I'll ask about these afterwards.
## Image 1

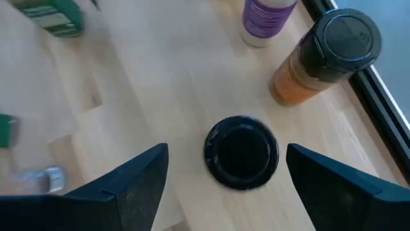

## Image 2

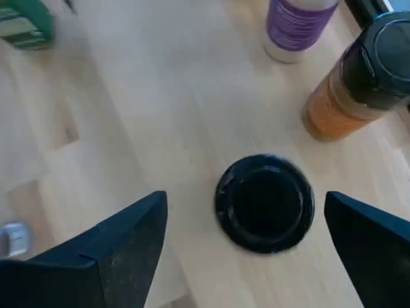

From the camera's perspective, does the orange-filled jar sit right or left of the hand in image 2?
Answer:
right
